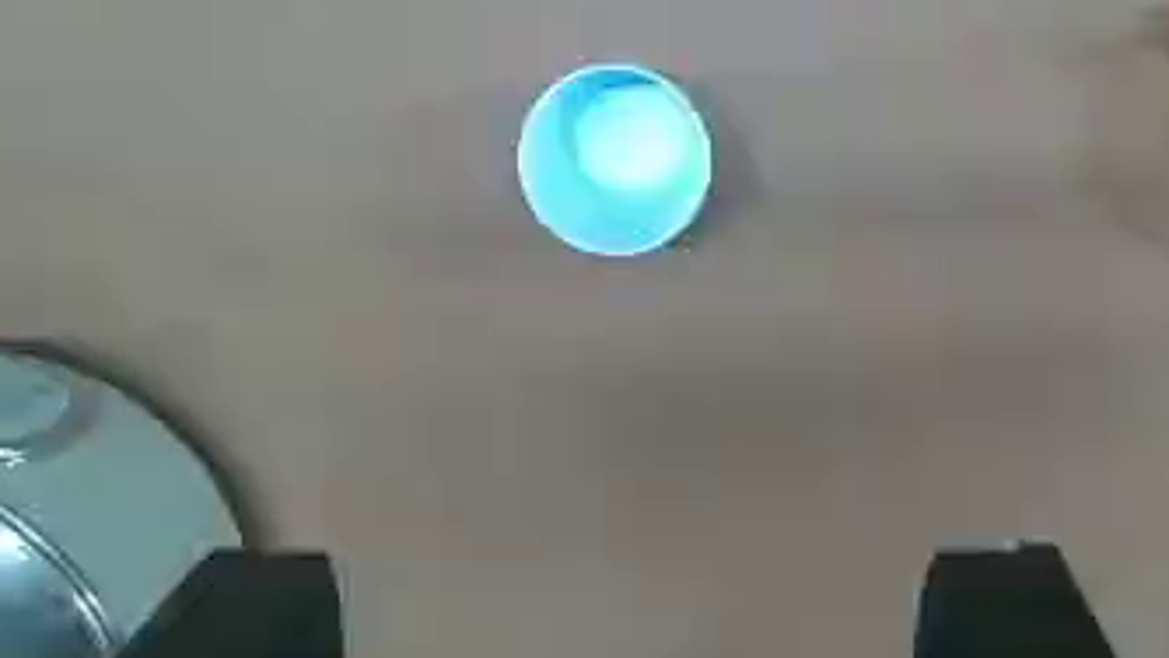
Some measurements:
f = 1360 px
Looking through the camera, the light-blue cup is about 0.61 meters away.
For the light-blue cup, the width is 0.08 meters.
